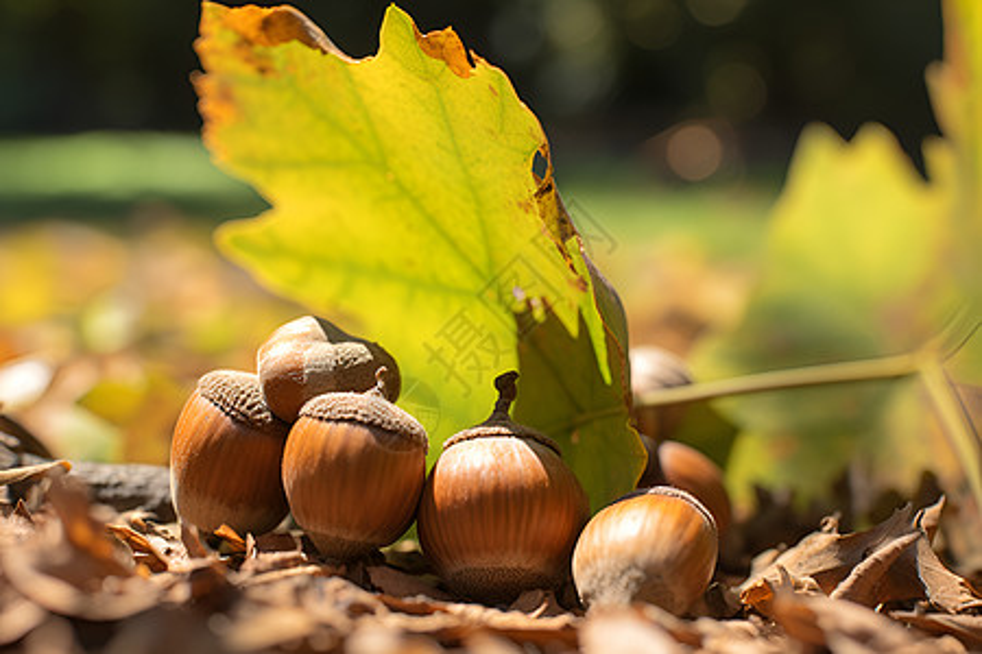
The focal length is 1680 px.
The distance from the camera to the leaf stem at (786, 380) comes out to eleven inches.
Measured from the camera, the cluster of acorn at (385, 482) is nine inches away.
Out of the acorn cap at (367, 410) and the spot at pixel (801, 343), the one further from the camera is the spot at pixel (801, 343).
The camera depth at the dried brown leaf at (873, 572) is nine inches.
